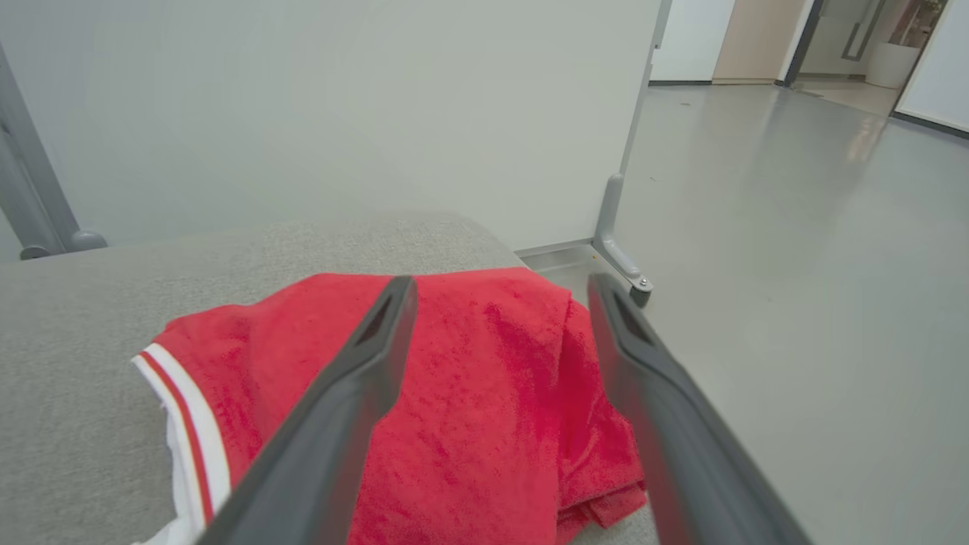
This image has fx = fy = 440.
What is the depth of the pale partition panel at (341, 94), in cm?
69.7
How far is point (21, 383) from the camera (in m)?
0.233
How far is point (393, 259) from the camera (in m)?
0.378
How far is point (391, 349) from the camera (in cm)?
9.1
